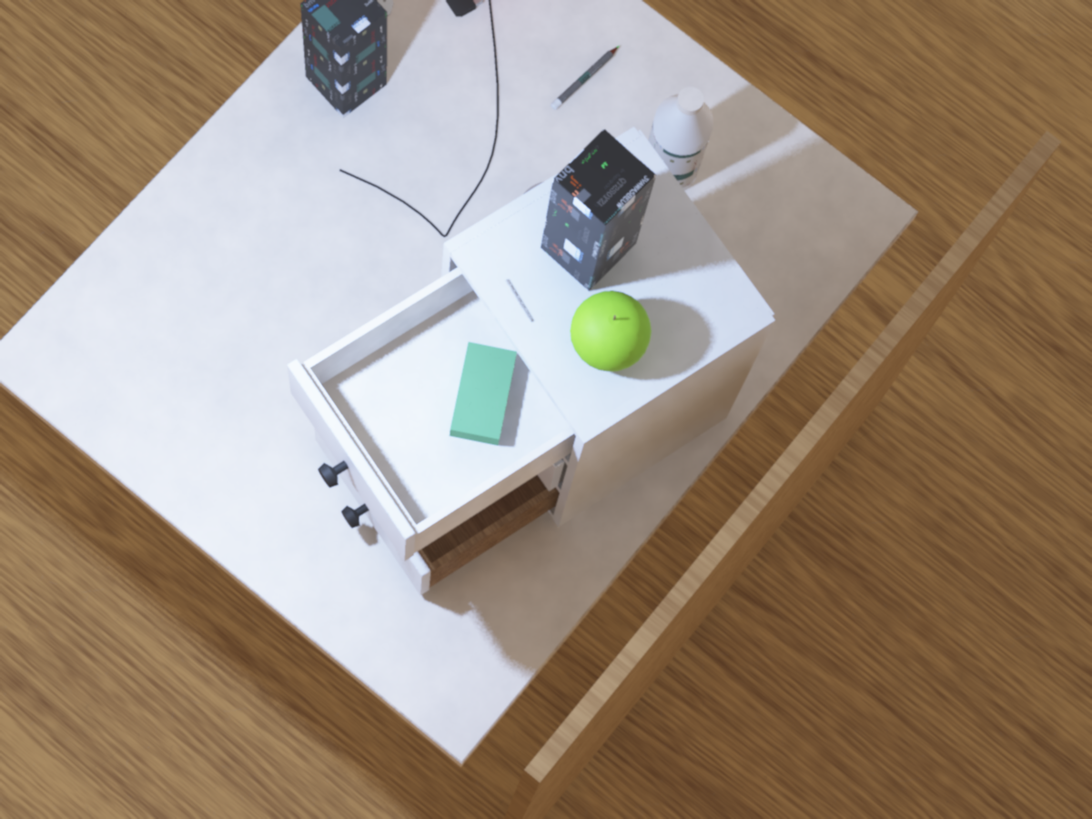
depth at the block at pixel <482, 393>: 259 centimeters
distance from camera to the pen at pixel <583, 78>: 299 centimeters
the box at pixel <596, 209> distance from viewpoint: 235 centimeters
depth at the spot at <522, 666>: 279 centimeters
Distance (the box at pixel <596, 209>, the pen at pixel <583, 78>): 68 centimeters
measured distance the block at pixel <482, 393> to the spot at <820, 593>: 109 centimeters
depth to the spot at <840, 419>: 265 centimeters
